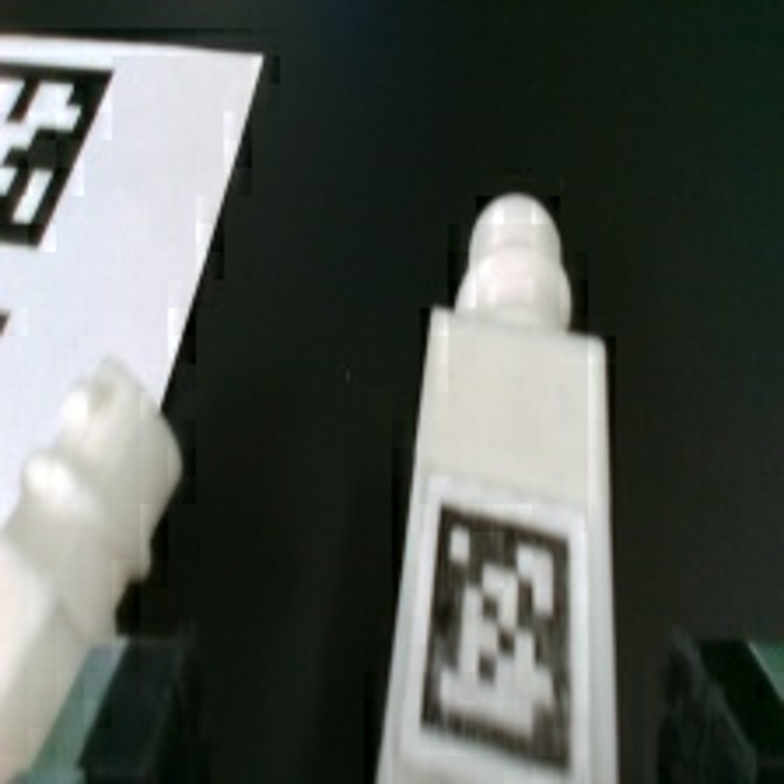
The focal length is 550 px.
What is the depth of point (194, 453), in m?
0.13
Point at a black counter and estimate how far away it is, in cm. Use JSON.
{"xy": [316, 421], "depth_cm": 13.0}
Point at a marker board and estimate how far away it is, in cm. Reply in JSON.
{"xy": [106, 194], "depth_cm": 16.3}
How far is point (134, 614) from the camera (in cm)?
11.4
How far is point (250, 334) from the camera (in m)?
0.14
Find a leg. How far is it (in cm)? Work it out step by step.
Position in the image: (509, 439)
Edges: (414, 488), (607, 488)
Span in pixels = 607 − 414 = 193 px
Actual span ≈ 3.0 cm
Distance = focal length × actual span / span in pixels = 550 × 3.0 / 193 = 8.5 cm
